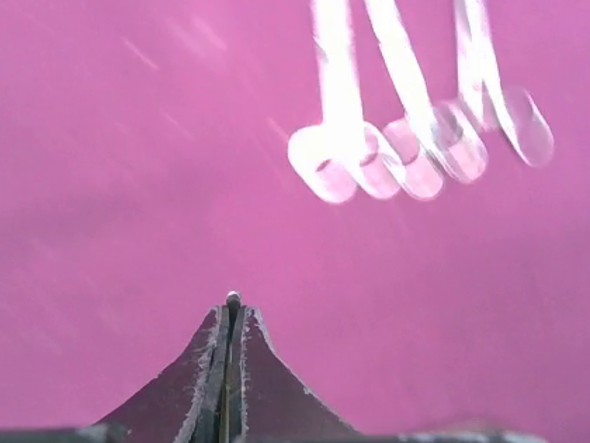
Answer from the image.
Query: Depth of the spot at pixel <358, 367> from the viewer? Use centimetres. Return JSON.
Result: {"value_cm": 32.1}
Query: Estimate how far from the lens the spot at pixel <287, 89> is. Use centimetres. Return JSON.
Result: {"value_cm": 29.8}
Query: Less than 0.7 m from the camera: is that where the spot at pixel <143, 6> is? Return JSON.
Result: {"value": true}
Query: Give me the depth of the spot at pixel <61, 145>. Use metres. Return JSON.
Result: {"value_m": 0.286}
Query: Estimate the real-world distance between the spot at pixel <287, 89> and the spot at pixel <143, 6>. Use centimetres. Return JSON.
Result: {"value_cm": 8.7}
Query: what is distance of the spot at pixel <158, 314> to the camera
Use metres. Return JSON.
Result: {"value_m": 0.303}
